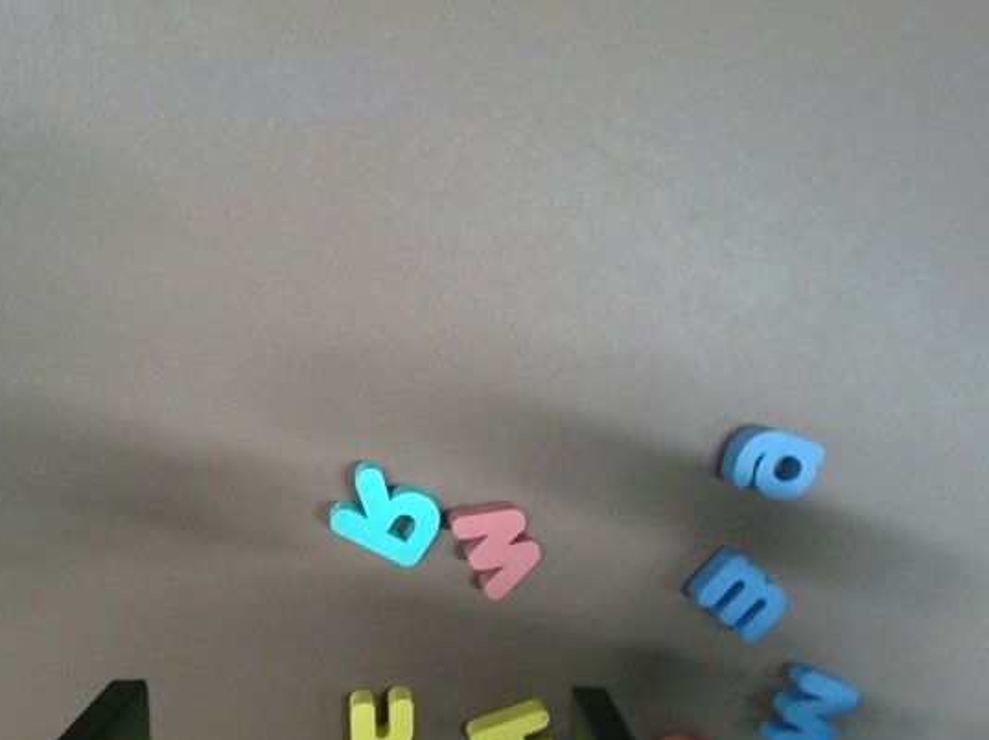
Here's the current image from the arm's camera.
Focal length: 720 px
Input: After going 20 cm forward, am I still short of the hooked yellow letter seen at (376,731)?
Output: Nope.
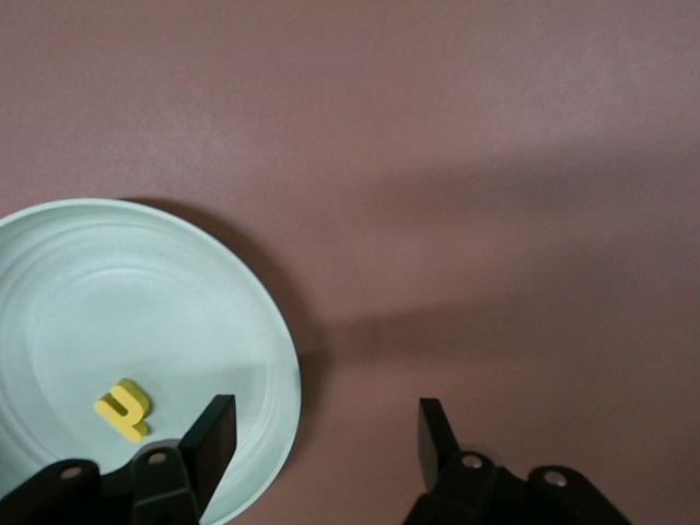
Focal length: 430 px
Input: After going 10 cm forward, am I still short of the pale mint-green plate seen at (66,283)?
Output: Nope.
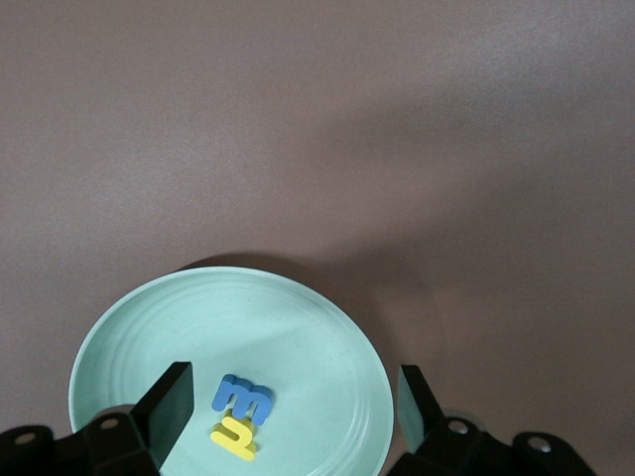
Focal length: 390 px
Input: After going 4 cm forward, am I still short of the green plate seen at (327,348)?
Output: Yep.
